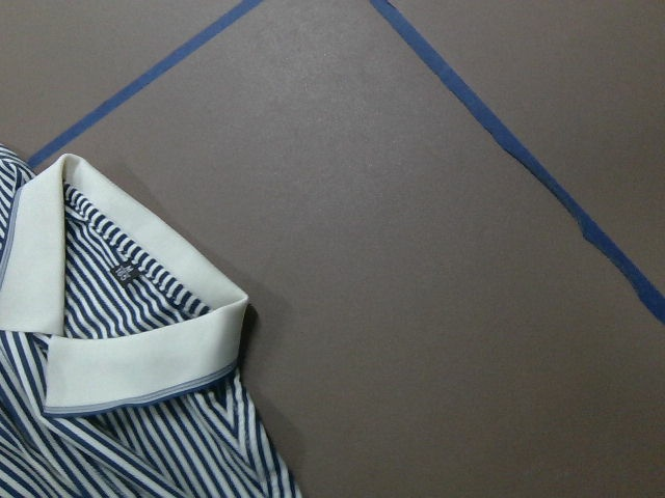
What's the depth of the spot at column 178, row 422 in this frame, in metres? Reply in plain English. The depth of the spot at column 178, row 422 is 0.266 metres.
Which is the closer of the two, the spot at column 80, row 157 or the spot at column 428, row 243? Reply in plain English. From the camera's viewpoint, the closer of the spot at column 80, row 157 and the spot at column 428, row 243 is the spot at column 428, row 243.
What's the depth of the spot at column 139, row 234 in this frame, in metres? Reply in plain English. From where the picture was taken, the spot at column 139, row 234 is about 0.302 metres away.
